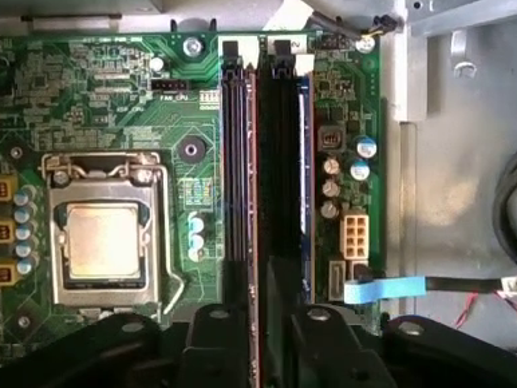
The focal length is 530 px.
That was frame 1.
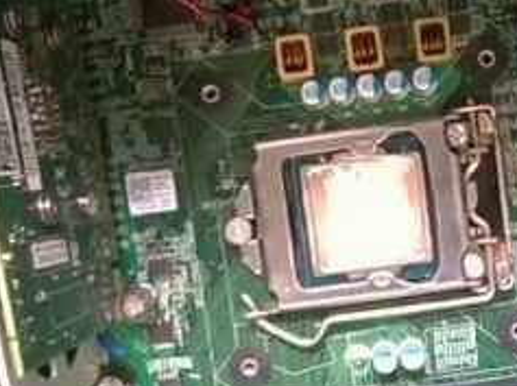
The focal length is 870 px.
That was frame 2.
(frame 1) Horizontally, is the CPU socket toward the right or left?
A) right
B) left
B) left
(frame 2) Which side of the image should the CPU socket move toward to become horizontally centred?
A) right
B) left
B) left
